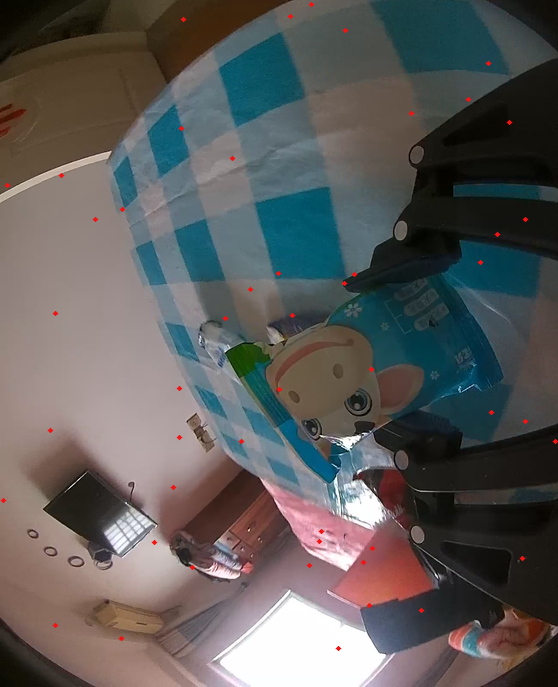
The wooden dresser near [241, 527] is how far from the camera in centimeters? roughly 174.2 cm
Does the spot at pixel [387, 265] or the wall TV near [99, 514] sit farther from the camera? the wall TV near [99, 514]
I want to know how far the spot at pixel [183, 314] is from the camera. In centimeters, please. roughly 30.4 cm
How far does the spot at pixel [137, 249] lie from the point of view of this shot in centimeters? roughly 29.6 cm
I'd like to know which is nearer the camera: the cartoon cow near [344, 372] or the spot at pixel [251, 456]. the cartoon cow near [344, 372]
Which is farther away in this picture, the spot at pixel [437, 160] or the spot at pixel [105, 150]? the spot at pixel [105, 150]
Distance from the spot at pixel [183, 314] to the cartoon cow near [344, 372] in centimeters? roughly 25.8 cm
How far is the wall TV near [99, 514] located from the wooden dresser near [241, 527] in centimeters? roughly 115.1 cm
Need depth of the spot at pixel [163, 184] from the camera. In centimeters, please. roughly 20.2 cm
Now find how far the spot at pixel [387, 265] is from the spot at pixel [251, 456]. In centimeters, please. roughly 43.4 cm
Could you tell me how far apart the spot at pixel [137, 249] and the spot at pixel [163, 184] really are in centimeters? roughly 12.6 cm
